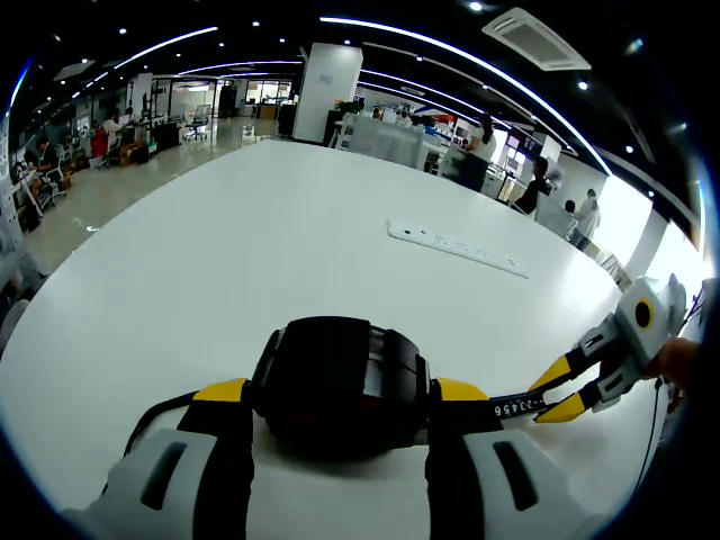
Prompt: Of point x=417, y=453 and point x=429, y=321, which lies nearer to the camera?
Response: Point x=417, y=453.

Prompt: Report the depth value at point x=218, y=153.
Response: Point x=218, y=153 sits about 290 centimetres away.

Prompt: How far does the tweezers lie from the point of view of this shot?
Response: I don't see any tweezers in this image.

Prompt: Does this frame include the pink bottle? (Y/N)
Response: N

Prompt: Point to the black case.
Response: x=339, y=377

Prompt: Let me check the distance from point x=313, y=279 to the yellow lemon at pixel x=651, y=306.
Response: I can't answer that: there isn't a yellow lemon in the photo.

